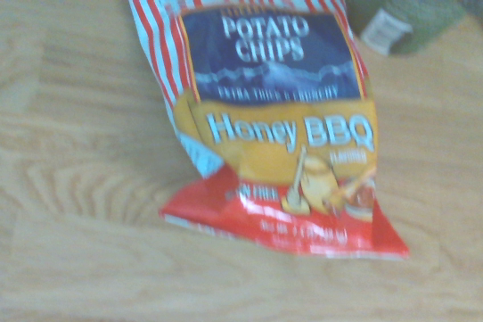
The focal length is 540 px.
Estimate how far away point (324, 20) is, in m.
0.305
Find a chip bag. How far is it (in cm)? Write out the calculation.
Location: (262, 80)
Opposite edges: (180, 141), (375, 112)
Apparent span = sqrt((375 - 180)^2 + (141 - 112)^2) = 197 px
Physical span ≈ 10.5 cm
Depth = focal length * physical span / apparent span = 540 * 10.5 / 197 = 28.8 cm
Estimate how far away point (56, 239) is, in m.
0.293
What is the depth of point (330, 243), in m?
0.277
